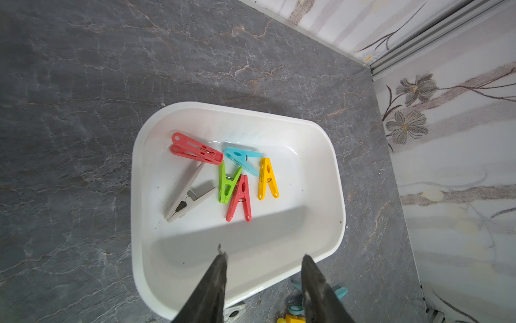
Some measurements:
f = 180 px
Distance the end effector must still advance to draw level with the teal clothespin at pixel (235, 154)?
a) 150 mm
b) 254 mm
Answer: a
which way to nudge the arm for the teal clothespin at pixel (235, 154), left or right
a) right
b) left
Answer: b
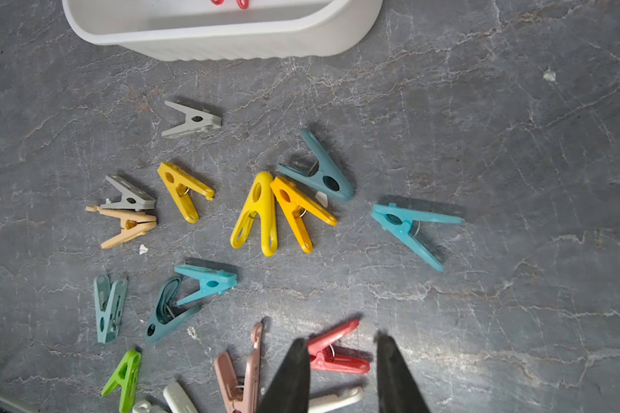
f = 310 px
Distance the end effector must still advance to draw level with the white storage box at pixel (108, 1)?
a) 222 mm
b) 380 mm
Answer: a
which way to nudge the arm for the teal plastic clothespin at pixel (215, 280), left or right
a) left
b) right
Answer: a
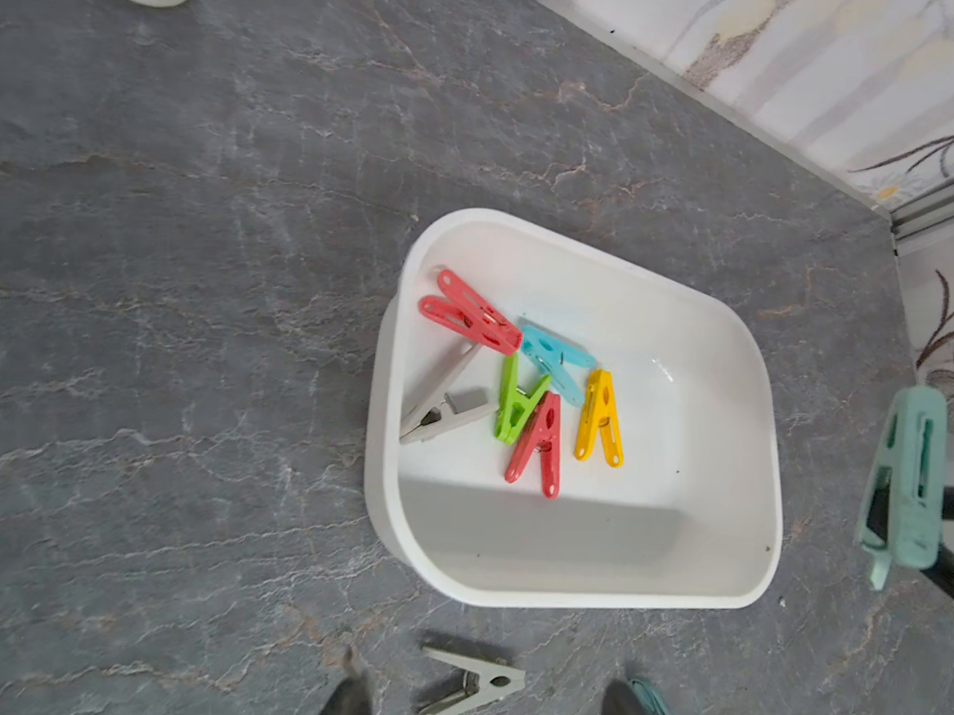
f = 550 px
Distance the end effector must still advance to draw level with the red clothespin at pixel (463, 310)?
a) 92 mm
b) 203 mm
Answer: b
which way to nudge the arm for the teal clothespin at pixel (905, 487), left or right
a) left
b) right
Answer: b
